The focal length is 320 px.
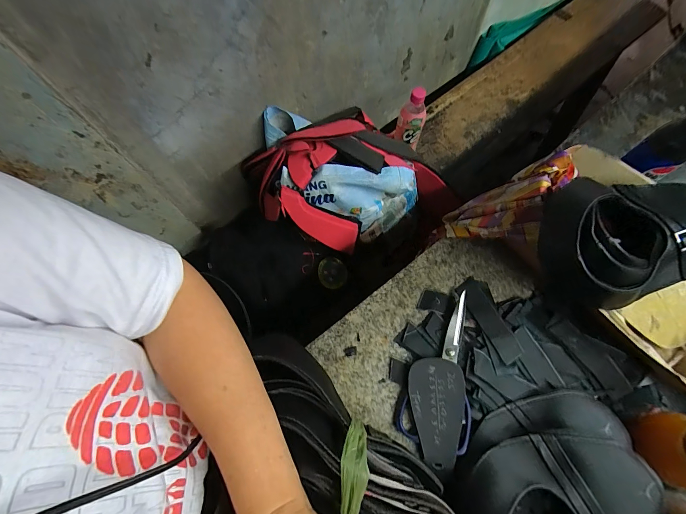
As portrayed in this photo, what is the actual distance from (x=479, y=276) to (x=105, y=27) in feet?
1.976

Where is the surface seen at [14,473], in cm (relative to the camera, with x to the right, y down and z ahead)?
(-17.3, 11.4, 16.7)

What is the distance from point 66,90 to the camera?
43.9 centimetres

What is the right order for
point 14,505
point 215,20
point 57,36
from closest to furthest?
point 14,505, point 57,36, point 215,20

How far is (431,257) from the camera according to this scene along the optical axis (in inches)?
17.93

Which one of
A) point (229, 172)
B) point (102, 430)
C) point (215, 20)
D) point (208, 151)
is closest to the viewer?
point (102, 430)

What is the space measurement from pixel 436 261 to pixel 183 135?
1.694 feet

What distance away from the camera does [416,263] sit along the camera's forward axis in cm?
45.0

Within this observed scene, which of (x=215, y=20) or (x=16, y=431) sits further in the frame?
(x=215, y=20)

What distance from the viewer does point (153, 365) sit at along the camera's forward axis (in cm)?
28.5

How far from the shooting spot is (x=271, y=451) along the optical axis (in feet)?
0.860

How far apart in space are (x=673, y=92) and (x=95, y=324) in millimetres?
942

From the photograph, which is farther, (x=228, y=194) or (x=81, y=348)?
(x=228, y=194)

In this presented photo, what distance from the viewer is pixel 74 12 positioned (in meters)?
0.387

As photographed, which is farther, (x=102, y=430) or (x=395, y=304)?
(x=395, y=304)

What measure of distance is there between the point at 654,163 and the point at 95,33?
0.773m

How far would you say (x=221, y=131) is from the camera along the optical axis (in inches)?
25.19

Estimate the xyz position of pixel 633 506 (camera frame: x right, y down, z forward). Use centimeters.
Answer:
(27.8, 23.8, 30.2)

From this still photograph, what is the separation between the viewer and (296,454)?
28.3 cm

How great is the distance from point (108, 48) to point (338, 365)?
1.725ft

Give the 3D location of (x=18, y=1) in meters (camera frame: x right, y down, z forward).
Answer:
(-0.362, -0.285, 0.352)

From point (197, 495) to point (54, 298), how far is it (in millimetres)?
198

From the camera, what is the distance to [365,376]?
0.400 meters
